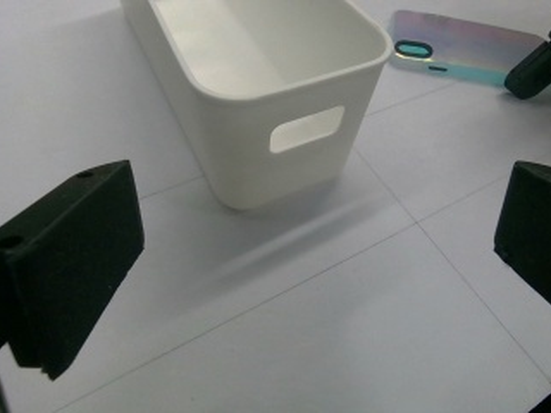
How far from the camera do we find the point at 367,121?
27.8 cm

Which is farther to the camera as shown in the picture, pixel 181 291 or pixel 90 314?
pixel 181 291

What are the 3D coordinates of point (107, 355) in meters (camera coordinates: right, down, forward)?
(-0.080, 0.071, 0.182)

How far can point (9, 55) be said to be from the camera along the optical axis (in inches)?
11.92

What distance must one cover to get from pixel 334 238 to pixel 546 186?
0.15 m

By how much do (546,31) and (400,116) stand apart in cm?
21.6

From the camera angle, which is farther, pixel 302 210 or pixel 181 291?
pixel 302 210

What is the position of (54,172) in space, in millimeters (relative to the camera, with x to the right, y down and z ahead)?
(-139, -21, 242)

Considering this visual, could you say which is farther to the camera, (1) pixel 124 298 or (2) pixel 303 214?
(2) pixel 303 214

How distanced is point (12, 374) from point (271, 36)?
0.27 m

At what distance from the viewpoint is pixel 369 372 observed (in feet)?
0.59

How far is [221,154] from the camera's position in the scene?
181mm

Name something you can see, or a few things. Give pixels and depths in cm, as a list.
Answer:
- bin (274, 162): 19.3 cm
- case (464, 43): 33.9 cm

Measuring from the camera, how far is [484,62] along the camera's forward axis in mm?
323

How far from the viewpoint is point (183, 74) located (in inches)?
6.29

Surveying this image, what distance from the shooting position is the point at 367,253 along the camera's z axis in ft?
0.71

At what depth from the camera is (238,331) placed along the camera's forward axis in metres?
0.19

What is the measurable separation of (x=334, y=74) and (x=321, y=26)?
0.08 meters
